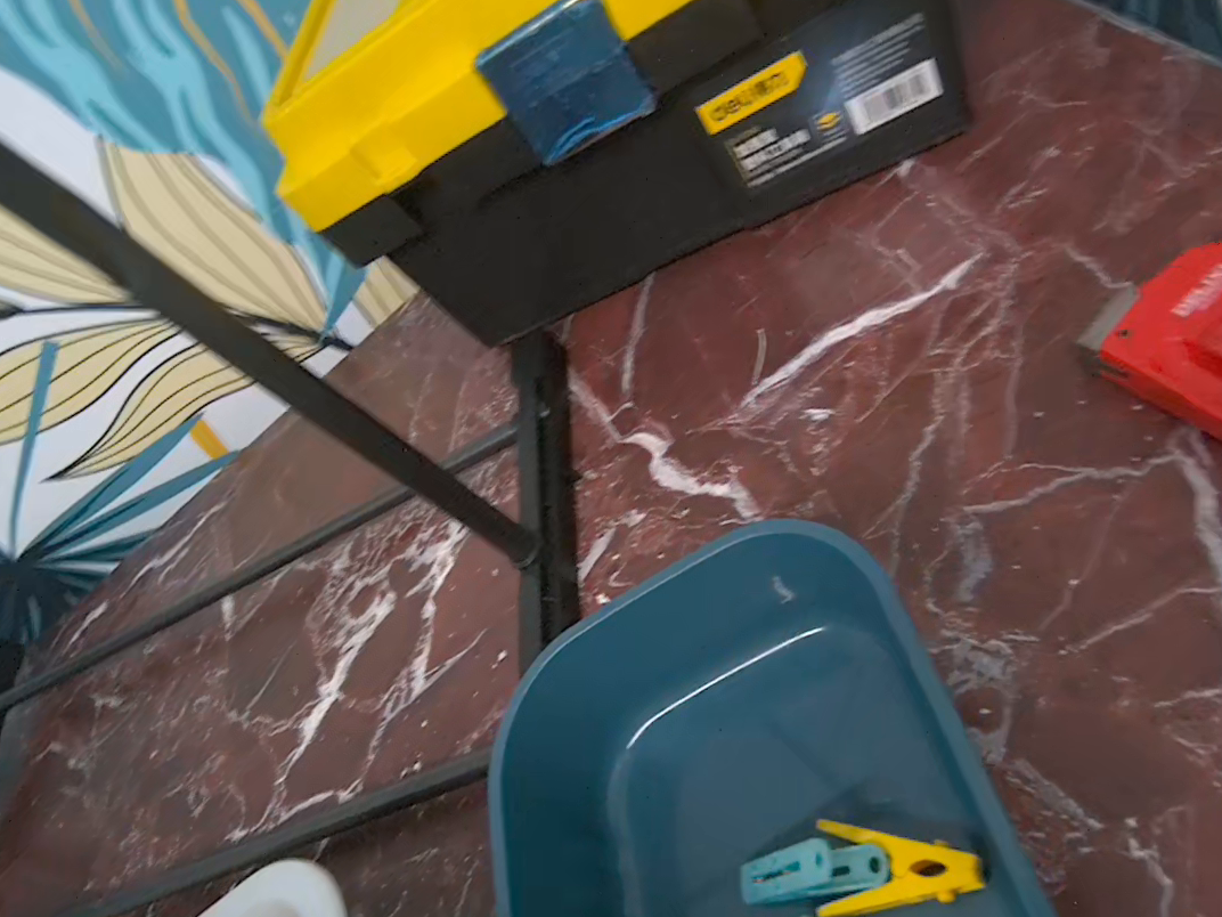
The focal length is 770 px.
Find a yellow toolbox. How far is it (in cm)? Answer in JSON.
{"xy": [605, 61], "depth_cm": 35.1}
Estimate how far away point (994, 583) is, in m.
0.29
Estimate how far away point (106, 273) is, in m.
0.24
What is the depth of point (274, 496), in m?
0.61
